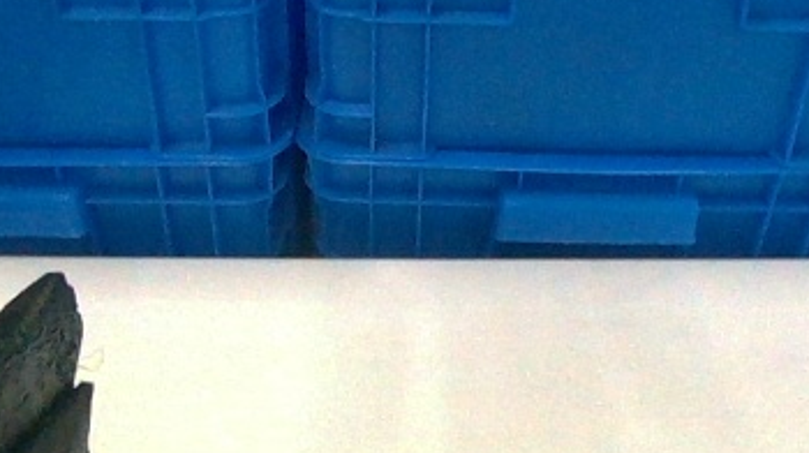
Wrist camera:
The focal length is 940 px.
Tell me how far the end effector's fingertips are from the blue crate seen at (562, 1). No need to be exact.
Close to 35 cm.
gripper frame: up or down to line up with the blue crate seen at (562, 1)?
The gripper should go down.
